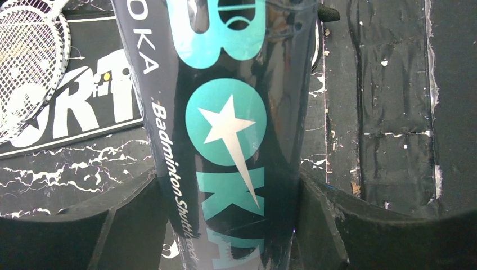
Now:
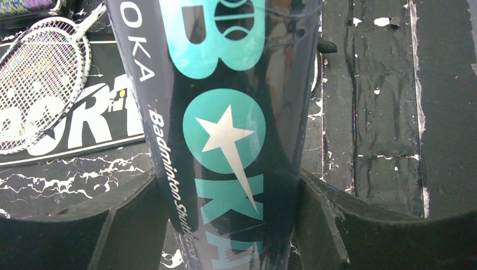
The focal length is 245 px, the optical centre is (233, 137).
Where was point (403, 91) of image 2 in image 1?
[413, 62]
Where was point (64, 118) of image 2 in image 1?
[46, 106]
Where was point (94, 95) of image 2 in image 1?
[76, 80]
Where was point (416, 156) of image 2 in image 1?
[428, 132]
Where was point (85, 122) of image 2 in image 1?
[69, 109]
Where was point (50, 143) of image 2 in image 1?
[35, 134]
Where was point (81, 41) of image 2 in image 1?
[58, 21]
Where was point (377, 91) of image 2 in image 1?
[385, 63]
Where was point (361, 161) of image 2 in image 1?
[368, 140]
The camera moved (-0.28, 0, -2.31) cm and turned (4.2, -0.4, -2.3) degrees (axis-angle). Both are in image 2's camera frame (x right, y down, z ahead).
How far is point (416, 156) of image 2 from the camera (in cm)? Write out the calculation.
Match in image 1: (428, 132)
Lens distortion: small
Corrected for the turn = (428, 132) rotated by (-4.2, 0.4, 2.3) degrees = (431, 158)
Shift in x = 431 - 416 = 15 px
Pixels from centre = 431 - 233 = 198 px
Depth = (focal length * move right - pixels from centre * move ahead) / shift = (245 * (-0.28) - 198 * (-2.31)) / 15 = (-68.6 - (-457.38)) / 15 = 388.78 / 15 = 25.9 cm
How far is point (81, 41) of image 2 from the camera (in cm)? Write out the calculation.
Match in image 1: (58, 21)
Lens distortion: small
Corrected for the turn = (58, 21) rotated by (-4.2, 0.4, 2.3) degrees = (70, 36)
Shift in x = 70 - 81 = -11 px
Pixels from centre = 70 - 233 = -163 px
Depth = (focal length * move right - pixels from centre * move ahead) / shift = (245 * (-0.28) - (-163) * (-2.31)) / (-11) = (-68.6 - 376.53) / (-11) = -445.13 / (-11) = 40.5 cm
